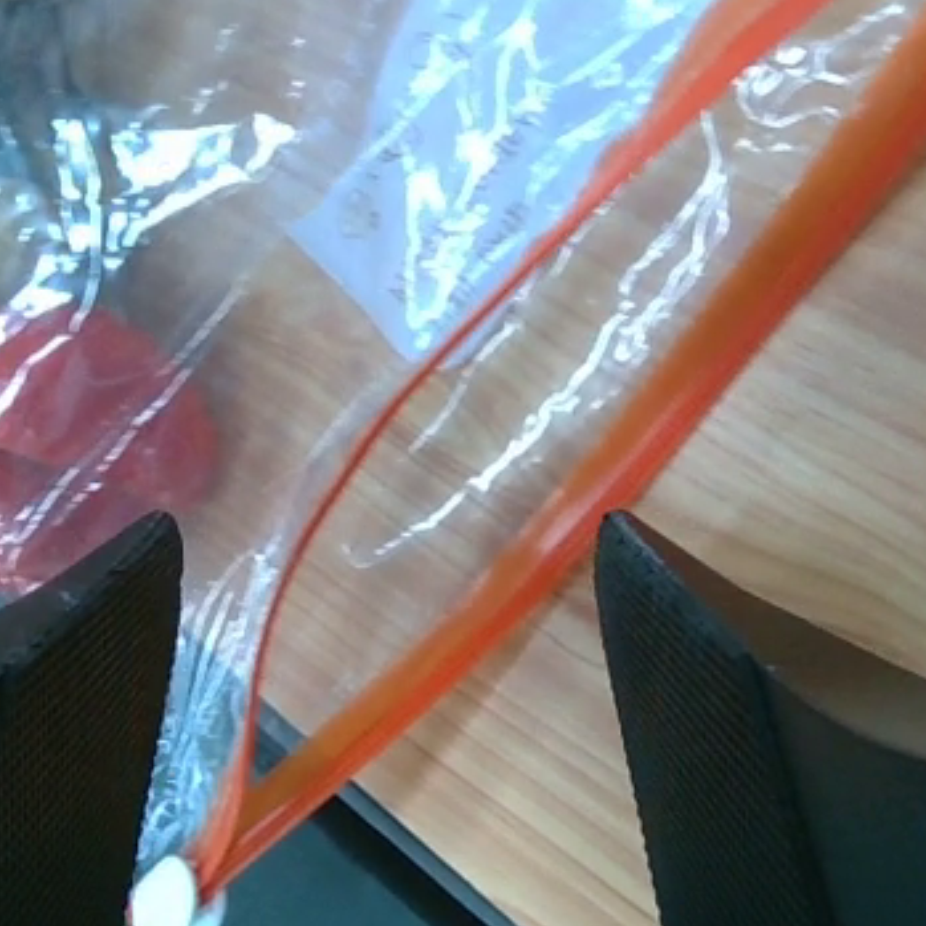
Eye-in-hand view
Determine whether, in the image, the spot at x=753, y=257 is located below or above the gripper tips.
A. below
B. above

B

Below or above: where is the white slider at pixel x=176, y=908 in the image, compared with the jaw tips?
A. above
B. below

B

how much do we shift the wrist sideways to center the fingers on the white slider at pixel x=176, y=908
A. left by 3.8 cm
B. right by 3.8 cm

A

